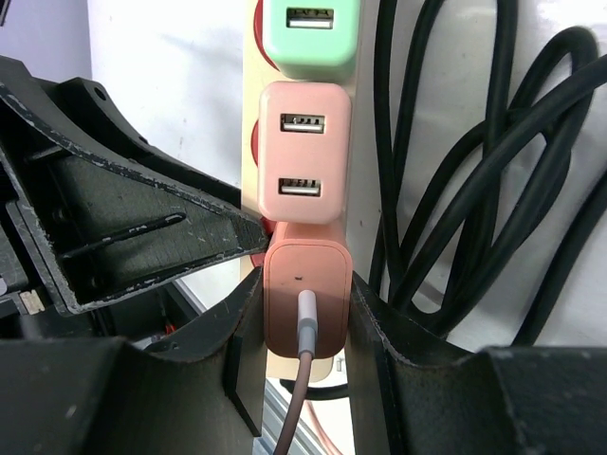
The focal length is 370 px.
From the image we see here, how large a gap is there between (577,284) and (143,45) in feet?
1.316

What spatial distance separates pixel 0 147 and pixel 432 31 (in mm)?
175

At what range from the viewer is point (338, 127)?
105 mm

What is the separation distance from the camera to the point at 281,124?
0.346ft

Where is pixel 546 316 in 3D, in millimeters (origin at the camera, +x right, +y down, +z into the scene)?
(93, 33, 145)

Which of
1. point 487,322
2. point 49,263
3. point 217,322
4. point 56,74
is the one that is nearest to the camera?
point 217,322

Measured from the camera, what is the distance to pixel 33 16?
1.484ft

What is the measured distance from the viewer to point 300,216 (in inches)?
4.44

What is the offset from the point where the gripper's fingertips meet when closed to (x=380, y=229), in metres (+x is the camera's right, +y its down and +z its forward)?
(0.039, -0.020, 0.050)

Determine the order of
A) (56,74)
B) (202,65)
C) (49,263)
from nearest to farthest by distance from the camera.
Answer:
(49,263) → (202,65) → (56,74)

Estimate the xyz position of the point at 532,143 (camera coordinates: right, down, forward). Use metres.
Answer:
(0.085, -0.035, 0.142)

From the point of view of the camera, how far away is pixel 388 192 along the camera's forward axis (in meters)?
0.183

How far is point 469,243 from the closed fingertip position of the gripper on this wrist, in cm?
6.7

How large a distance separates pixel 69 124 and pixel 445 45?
15.7 centimetres

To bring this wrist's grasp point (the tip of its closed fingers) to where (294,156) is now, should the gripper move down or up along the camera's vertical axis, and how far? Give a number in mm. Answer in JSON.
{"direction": "up", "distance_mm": 40}

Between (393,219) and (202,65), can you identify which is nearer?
(393,219)

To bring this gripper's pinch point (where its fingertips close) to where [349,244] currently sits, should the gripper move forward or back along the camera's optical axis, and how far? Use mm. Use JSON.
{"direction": "forward", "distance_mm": 70}

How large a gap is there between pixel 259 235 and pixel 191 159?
211 mm

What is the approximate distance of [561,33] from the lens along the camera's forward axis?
4.93 inches

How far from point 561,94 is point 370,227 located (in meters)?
0.110

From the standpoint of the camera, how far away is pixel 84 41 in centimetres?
49.0

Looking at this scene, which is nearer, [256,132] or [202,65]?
[256,132]

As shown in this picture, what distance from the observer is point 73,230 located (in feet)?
0.497

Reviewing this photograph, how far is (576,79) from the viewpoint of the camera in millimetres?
112

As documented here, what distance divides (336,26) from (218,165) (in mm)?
225

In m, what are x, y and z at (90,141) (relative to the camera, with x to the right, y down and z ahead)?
(-0.087, -0.036, 0.146)

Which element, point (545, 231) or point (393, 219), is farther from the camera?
point (393, 219)
